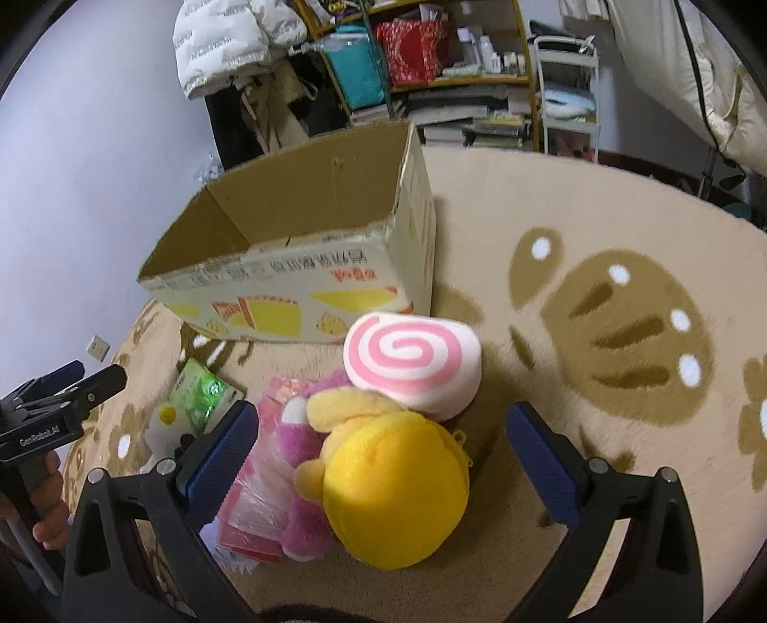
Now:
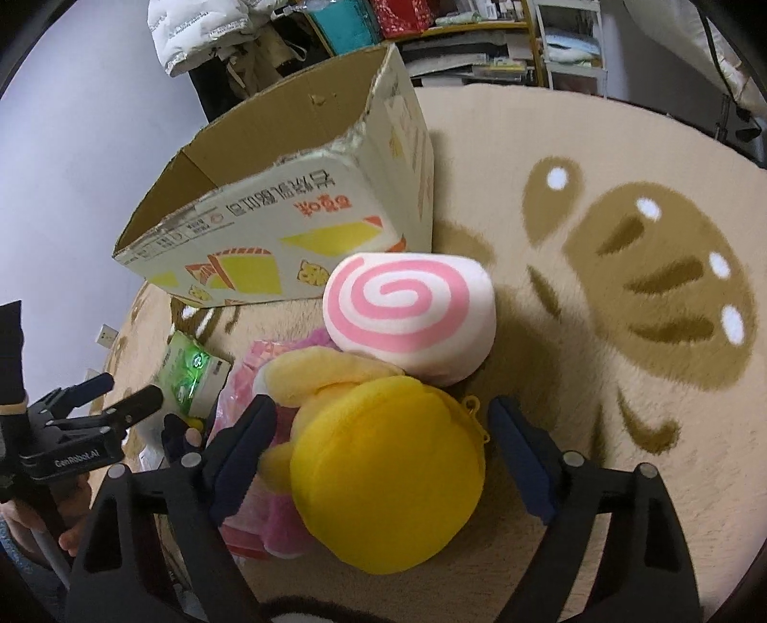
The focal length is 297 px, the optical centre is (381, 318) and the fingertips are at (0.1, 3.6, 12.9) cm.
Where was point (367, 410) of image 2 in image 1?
[386, 436]
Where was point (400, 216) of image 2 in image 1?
[411, 287]
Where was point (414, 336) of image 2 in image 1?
[418, 382]
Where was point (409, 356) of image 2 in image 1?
[413, 397]
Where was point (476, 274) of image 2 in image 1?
[468, 336]
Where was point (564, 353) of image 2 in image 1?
[536, 398]
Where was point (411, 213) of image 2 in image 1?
[419, 283]
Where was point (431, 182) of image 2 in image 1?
[433, 247]
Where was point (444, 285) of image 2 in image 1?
[443, 345]
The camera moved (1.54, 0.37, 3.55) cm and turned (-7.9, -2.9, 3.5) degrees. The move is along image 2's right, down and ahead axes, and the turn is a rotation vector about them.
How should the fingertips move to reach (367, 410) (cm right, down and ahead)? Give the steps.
Same point in image 1: (386, 436)
Lens distortion: small
With the camera's turn undone = (386, 436) rotated by (7.9, 2.9, -3.5) degrees = (406, 390)
Shift in x = 406 - 367 = 39 px
Pixels from centre = 406 - 381 = 25 px
Depth = (focal length × move right - pixels from centre × move ahead) / shift = (297 × 1.54 - 25 × 3.55) / 39 = (457.38 - 88.75) / 39 = 368.63 / 39 = 9.5 cm
Right of the camera ≈ -0.5 cm
Down from the camera ≈ 3.1 cm
From the fingertips = (right, down, depth) - fingertips = (-0.5, 3.1, 9.5) - (0.1, 3.6, 12.9) = (-0.6, -0.5, -3.4) cm
Would closing now pinch that exact spot? maybe
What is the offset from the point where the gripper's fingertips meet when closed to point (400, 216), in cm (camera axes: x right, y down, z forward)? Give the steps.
Same point in image 1: (411, 287)
Lens distortion: too large to triangulate
Depth by eye ≈ 13.0 cm
Right of the camera = (x - centre x) × depth / focal length = (400 - 381) × 13.0 / 297 = 0.8 cm
Down from the camera = (y - centre y) × depth / focal length = (216 - 318) × 13.0 / 297 = -4.5 cm
From the fingertips = (right, down, depth) - fingertips = (0.8, -4.5, 13.0) - (0.1, 3.6, 12.9) = (0.7, -8.1, 0.1) cm
Would closing now pinch that exact spot? no
